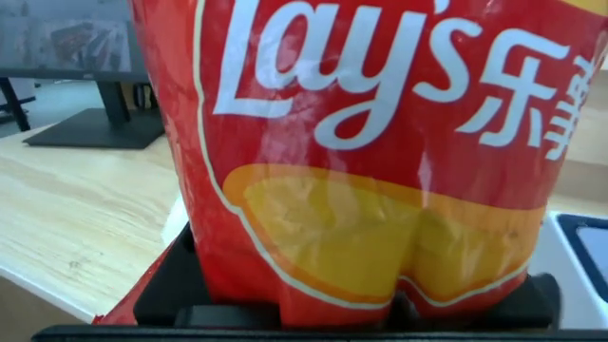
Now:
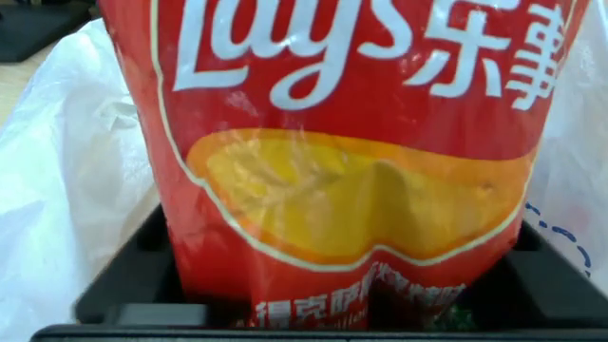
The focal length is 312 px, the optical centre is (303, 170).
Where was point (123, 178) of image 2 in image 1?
hidden
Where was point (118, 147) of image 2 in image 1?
hidden
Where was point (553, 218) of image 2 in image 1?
hidden
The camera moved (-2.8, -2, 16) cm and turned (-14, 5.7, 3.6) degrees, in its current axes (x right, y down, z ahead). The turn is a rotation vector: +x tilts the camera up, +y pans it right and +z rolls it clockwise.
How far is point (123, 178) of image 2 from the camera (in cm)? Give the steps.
Same point in image 1: hidden, so can't triangulate
Estimated depth ≈ 15.2 cm
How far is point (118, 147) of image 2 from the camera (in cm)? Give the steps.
Same point in image 1: hidden, so can't triangulate
Estimated depth ≈ 15.7 cm
